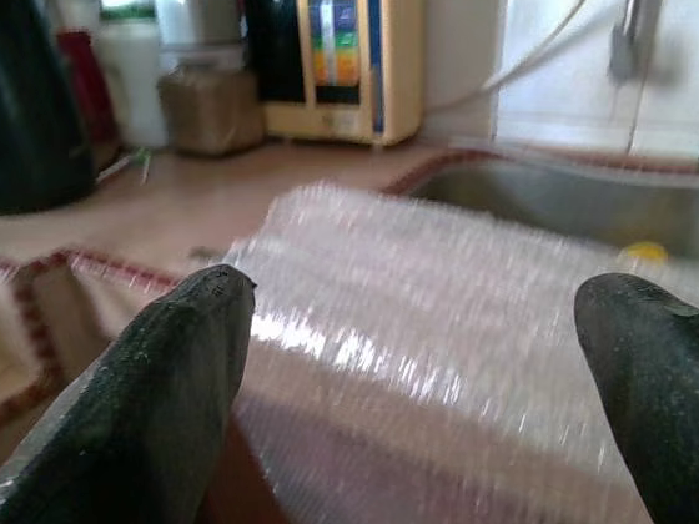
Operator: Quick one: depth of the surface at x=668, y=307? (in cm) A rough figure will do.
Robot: Roughly 8 cm from the viewpoint.
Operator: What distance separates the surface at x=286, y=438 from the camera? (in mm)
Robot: 369 mm or so.
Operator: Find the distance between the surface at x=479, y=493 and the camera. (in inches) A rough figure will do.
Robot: 11 in from the camera.
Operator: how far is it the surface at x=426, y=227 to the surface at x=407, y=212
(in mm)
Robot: That's roughly 29 mm.
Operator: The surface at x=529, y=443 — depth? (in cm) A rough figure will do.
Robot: 24 cm from the camera.
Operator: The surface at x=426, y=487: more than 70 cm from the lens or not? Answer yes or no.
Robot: No
